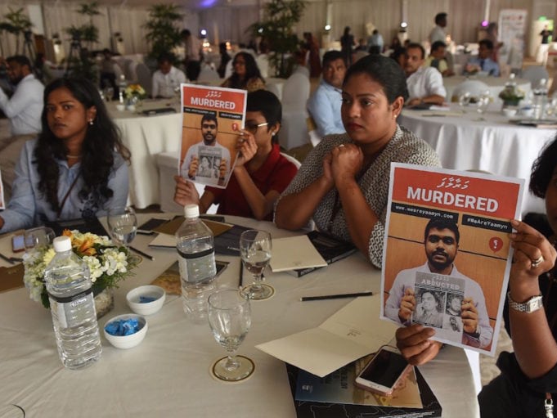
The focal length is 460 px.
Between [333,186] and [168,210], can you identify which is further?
[168,210]

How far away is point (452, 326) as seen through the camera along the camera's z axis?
38.6 inches

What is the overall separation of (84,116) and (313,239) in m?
1.39

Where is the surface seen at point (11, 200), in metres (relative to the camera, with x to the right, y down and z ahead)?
(-1.29, -0.04, 2.24)

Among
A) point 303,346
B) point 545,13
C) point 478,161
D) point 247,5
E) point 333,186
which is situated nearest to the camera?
point 303,346

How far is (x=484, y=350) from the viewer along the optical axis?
95 centimetres

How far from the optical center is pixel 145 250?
1.74 m

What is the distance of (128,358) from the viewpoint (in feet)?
3.70

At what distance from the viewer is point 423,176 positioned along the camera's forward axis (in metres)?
0.95

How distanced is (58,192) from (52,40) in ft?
50.1

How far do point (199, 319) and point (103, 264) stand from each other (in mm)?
298

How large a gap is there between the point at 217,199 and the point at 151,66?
777cm

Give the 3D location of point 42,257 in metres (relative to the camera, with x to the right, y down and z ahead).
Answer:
(-0.61, 0.12, 1.18)

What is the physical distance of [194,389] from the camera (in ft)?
3.33

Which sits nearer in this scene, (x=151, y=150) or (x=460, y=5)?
(x=151, y=150)

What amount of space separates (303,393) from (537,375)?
0.55 meters

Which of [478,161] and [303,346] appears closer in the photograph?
[303,346]

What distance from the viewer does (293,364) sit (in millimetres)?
1009

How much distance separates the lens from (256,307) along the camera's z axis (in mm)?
1332

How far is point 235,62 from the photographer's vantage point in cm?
611

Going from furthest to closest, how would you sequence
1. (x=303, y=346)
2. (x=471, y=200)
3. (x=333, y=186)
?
(x=333, y=186) > (x=303, y=346) > (x=471, y=200)

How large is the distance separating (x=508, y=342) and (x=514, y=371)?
166 cm

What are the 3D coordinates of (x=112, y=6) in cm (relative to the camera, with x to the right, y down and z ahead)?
(-632, -773, 1750)
